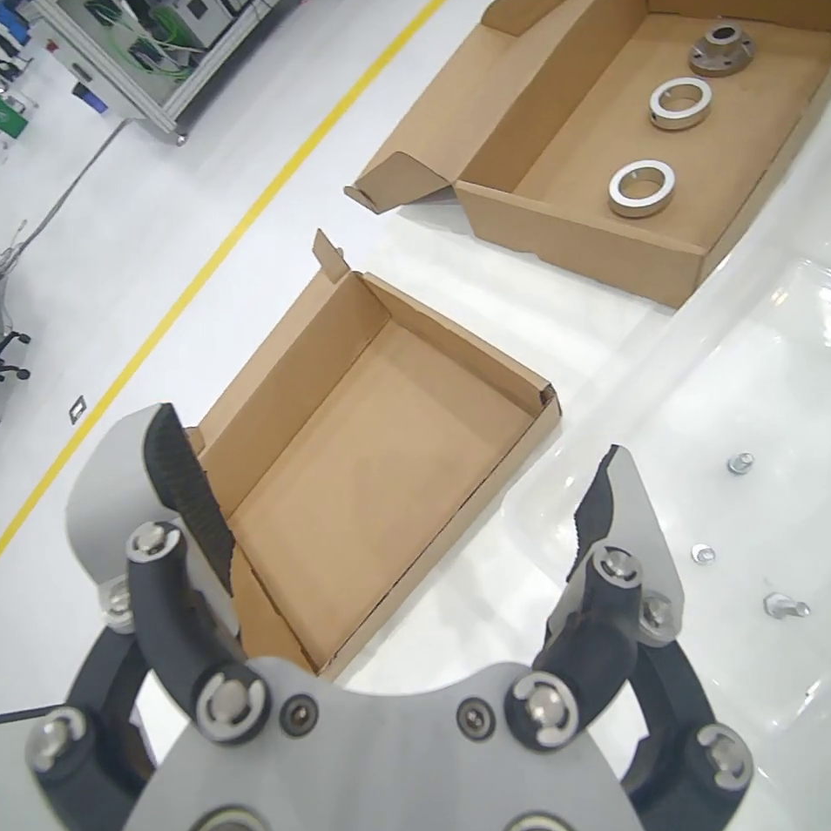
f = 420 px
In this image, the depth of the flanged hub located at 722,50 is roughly 33.4 centimeters.
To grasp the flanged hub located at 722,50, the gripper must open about 5.0 centimeters.
